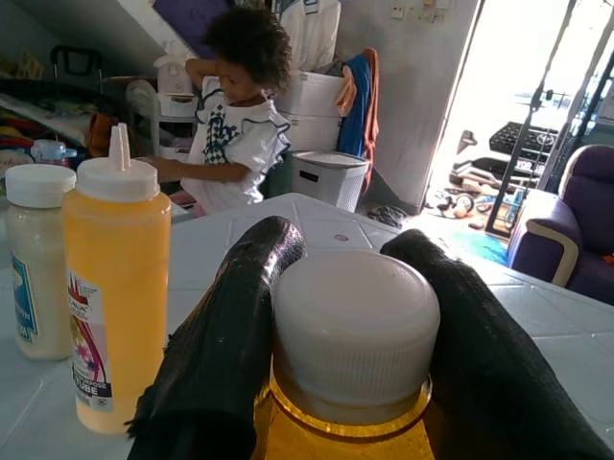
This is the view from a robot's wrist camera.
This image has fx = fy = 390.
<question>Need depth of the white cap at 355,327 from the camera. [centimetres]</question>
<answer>About 6.0 centimeters</answer>
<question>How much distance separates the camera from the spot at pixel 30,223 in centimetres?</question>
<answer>About 23.8 centimeters</answer>
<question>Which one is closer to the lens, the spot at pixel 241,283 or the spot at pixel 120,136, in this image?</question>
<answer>The spot at pixel 241,283</answer>
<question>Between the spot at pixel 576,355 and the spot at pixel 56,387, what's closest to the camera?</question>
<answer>The spot at pixel 56,387</answer>
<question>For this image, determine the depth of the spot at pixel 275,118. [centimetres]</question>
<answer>About 108.9 centimeters</answer>
